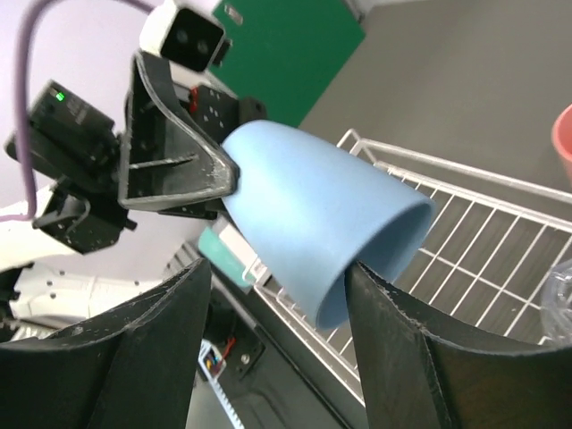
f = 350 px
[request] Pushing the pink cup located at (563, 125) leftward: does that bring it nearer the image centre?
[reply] yes
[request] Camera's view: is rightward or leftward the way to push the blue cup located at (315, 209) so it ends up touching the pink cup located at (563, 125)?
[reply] rightward
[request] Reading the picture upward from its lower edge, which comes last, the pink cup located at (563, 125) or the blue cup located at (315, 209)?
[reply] the pink cup
